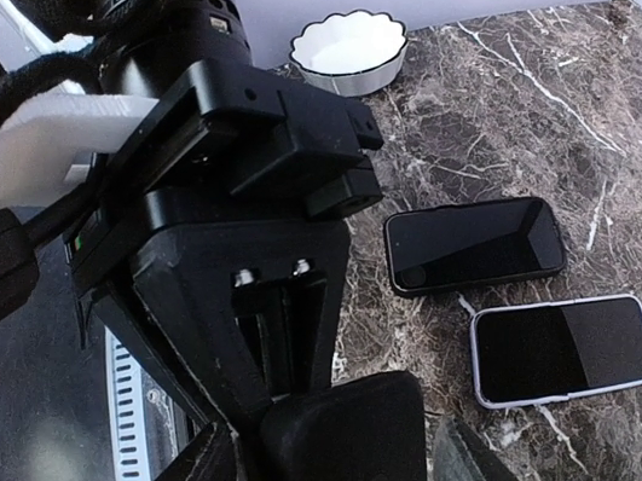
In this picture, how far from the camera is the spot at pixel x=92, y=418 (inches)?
approximately 12.6 in
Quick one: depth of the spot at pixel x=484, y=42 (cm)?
approximately 46.5 cm
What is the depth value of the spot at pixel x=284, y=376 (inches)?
approximately 4.7 in
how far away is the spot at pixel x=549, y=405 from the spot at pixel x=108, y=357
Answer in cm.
approximately 38.2 cm
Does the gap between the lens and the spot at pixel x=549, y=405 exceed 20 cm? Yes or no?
yes
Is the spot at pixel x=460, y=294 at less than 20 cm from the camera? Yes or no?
no
